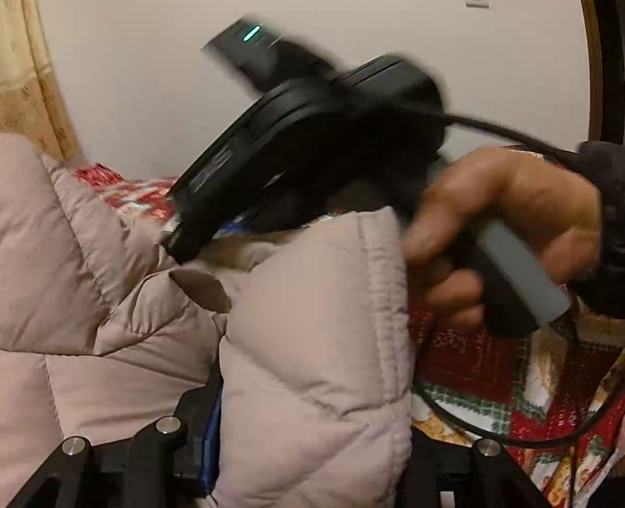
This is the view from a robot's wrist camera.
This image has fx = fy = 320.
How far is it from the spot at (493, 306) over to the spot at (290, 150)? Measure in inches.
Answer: 3.9 inches
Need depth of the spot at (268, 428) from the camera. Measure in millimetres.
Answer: 66 millimetres
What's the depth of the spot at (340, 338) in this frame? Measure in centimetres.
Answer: 7.1 centimetres
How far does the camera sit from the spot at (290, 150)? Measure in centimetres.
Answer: 10.7 centimetres
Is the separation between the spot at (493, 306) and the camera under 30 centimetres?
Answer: Yes
